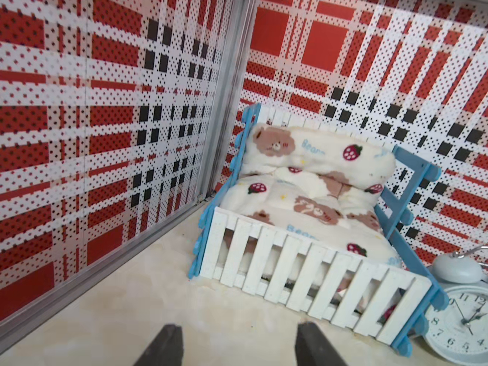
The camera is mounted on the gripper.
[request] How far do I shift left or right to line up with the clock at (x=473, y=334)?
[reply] 302 mm right to line up with the clock at (x=473, y=334).
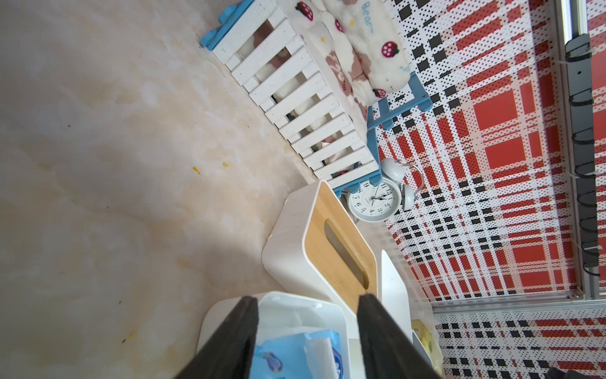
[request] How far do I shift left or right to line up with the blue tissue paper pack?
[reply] 19 mm left to line up with the blue tissue paper pack.
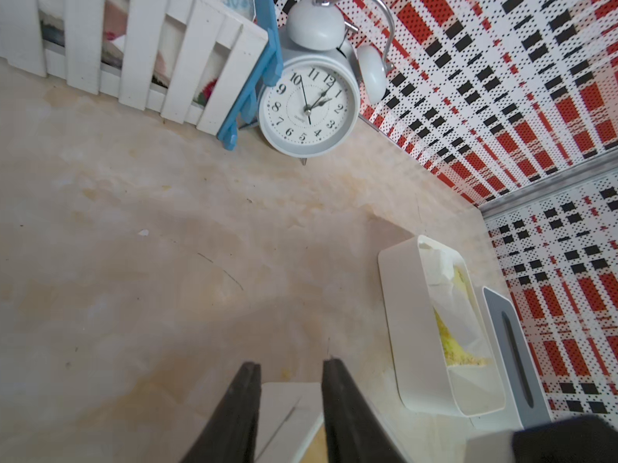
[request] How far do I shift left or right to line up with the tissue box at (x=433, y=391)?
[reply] 146 mm right to line up with the tissue box at (x=433, y=391).
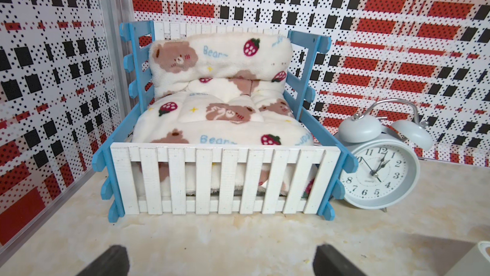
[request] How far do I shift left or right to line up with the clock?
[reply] 236 mm right to line up with the clock.
